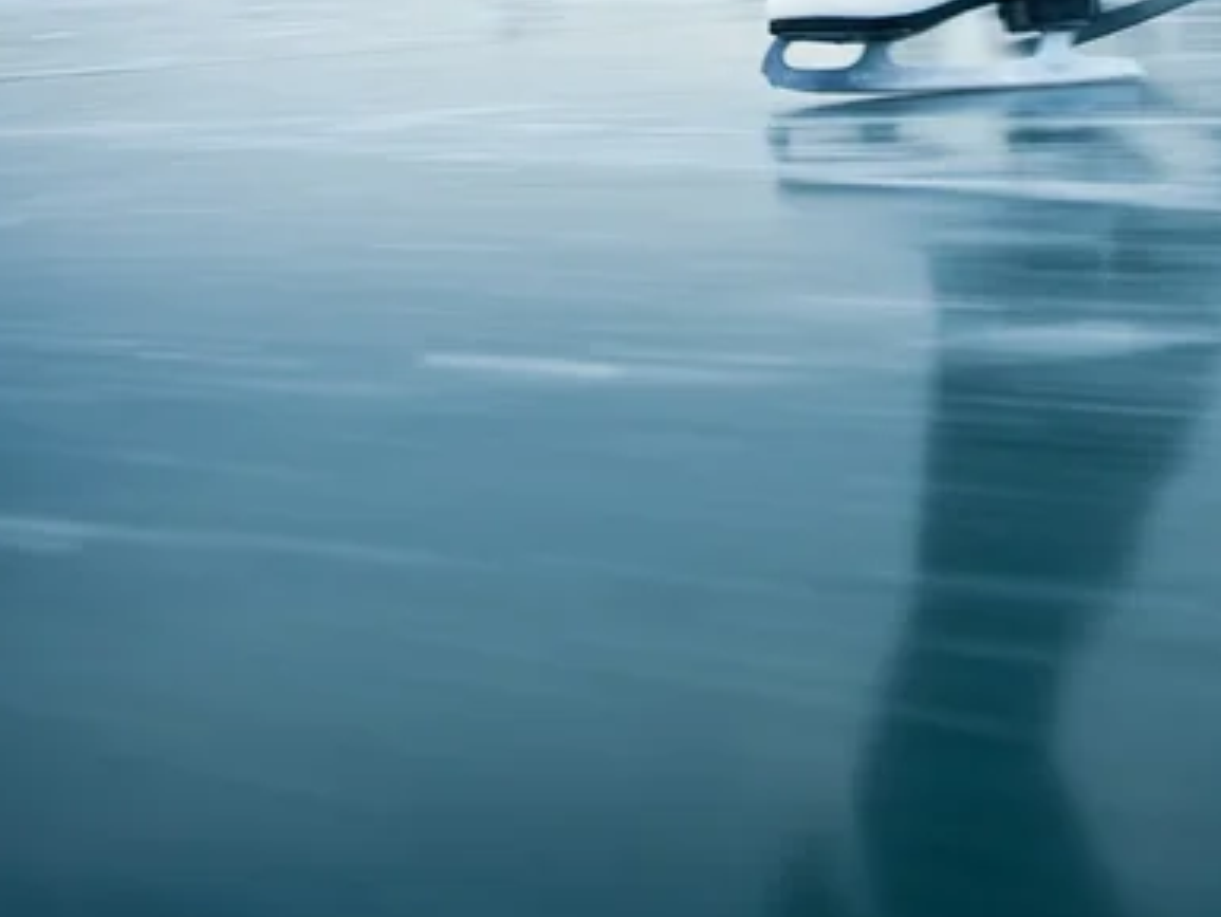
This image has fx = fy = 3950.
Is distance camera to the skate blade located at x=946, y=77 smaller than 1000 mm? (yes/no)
no
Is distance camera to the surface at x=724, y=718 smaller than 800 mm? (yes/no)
no
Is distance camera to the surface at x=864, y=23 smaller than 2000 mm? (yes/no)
no
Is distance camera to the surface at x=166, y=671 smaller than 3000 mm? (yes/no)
yes
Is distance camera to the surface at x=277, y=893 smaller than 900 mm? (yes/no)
no
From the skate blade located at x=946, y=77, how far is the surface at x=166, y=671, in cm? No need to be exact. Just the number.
160
